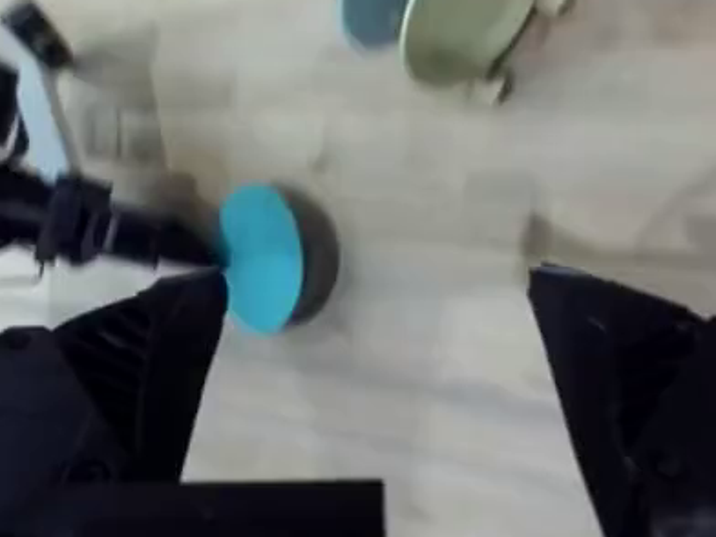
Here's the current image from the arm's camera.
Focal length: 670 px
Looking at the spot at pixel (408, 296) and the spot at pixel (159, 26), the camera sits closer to the spot at pixel (408, 296).
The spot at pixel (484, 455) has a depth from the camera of 0.466 m.
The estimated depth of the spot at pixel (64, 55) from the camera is 0.534 m.
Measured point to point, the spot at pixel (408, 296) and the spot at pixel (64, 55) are 0.337 m apart.
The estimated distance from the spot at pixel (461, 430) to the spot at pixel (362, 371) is 0.083 m.
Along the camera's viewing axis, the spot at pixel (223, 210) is 0.534 m out.
